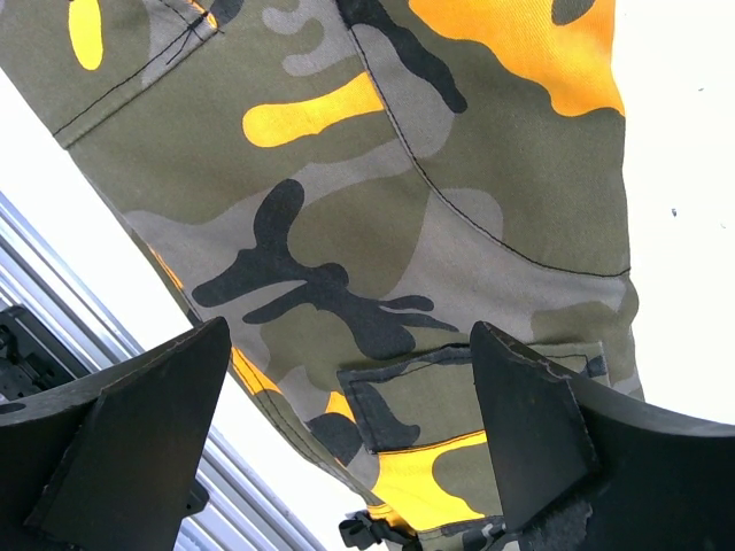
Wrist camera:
the surface at (558, 20) to the surface at (9, 127) straight line (m):
0.269
the trousers @ (379, 172) depth value (m):
0.198
the surface at (331, 133) depth (from camera) (m):
0.192
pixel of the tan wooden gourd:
Not found.
